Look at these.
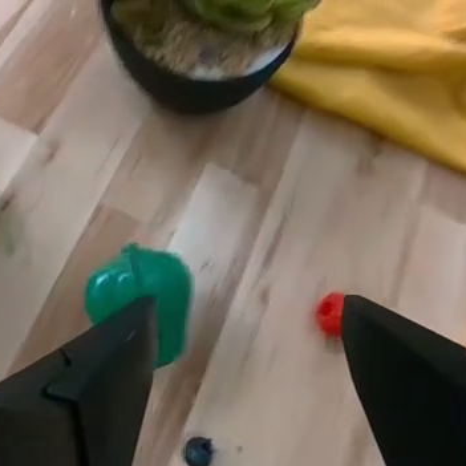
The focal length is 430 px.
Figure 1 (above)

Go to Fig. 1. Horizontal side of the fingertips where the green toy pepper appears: left
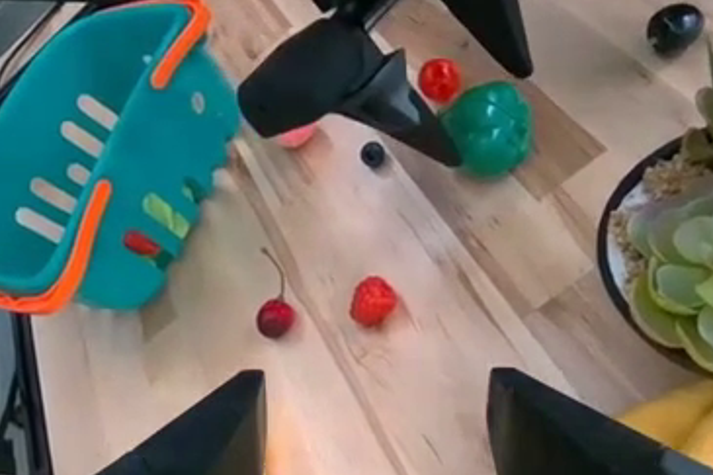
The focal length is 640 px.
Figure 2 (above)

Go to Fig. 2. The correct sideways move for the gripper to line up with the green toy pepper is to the right.
